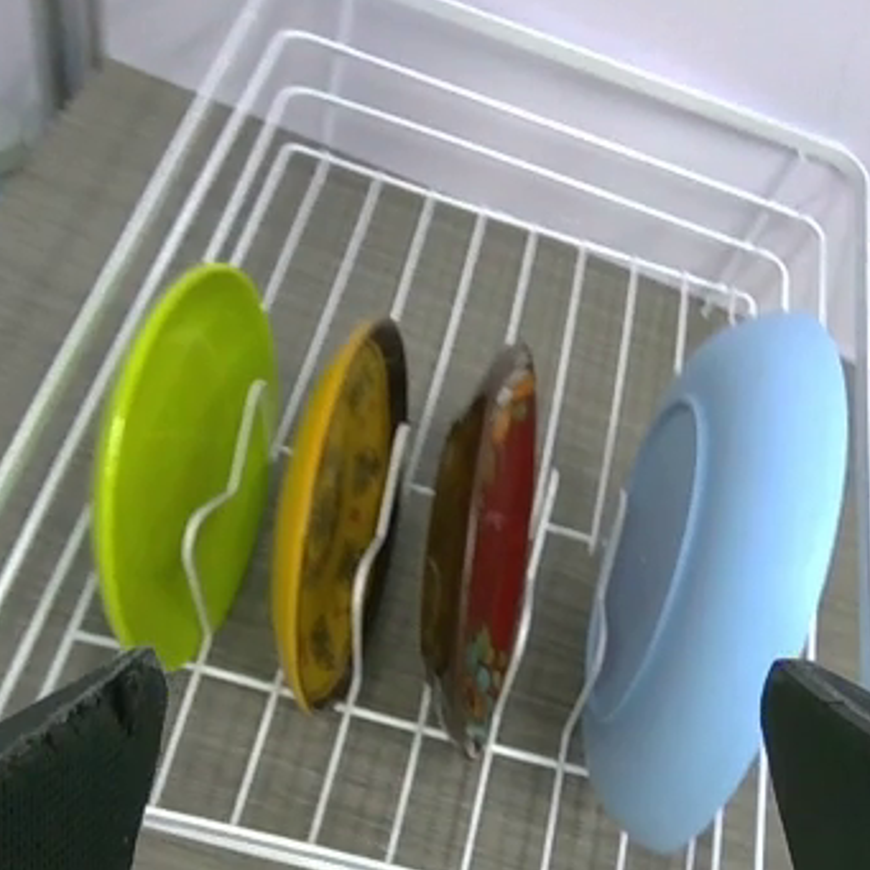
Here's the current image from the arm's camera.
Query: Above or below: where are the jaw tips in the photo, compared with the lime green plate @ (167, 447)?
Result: Below
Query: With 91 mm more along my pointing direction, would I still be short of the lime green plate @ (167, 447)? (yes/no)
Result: Yes
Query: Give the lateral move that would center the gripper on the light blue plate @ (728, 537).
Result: Right 71 mm
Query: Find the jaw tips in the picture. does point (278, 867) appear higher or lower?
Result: Lower
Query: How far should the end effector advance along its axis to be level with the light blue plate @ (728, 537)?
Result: About 106 mm
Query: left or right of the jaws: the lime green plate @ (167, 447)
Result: Left
